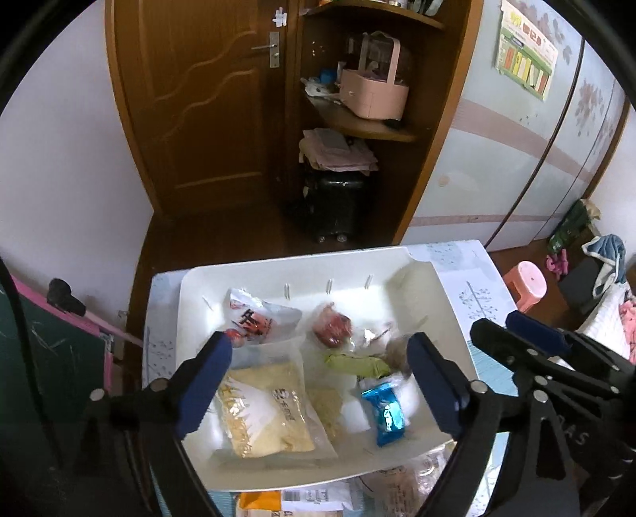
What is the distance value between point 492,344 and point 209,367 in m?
0.143

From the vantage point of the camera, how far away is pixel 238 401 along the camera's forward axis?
0.213m

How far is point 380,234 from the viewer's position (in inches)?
42.07

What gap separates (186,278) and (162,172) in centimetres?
123.3

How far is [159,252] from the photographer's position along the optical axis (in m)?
1.161

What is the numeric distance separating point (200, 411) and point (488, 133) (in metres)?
1.001

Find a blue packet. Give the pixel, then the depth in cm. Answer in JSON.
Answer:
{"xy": [386, 412], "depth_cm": 24.2}

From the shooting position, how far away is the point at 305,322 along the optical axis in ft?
1.069

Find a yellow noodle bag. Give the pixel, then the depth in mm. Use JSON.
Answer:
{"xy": [258, 414], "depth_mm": 211}

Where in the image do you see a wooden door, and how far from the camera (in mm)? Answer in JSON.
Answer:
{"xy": [207, 100], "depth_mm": 861}

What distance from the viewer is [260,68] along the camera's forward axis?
79.9 centimetres

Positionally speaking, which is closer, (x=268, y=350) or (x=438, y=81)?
(x=268, y=350)

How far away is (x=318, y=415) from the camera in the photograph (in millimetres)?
231

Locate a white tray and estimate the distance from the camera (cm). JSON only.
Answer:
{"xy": [398, 271], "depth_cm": 34.2}

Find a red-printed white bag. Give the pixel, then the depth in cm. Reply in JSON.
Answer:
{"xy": [258, 320], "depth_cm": 27.0}

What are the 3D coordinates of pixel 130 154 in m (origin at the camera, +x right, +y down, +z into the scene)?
(-0.973, -0.604, 0.902)

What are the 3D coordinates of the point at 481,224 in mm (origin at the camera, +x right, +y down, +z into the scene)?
(869, -240, 1064)

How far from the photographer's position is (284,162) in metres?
1.259

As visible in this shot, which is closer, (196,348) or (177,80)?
(196,348)

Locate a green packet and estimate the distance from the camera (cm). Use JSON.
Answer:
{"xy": [354, 364], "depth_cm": 26.5}

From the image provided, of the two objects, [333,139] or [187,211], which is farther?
[187,211]

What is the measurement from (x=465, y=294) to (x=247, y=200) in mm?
1328

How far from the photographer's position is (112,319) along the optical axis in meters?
0.741
